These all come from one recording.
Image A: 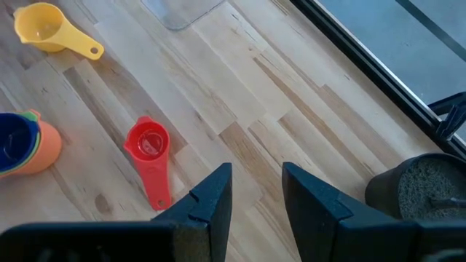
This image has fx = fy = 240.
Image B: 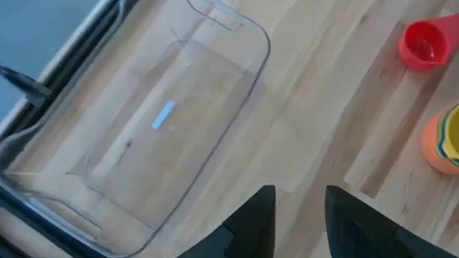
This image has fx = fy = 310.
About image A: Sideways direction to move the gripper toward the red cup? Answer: Left.
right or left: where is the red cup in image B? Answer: Right.
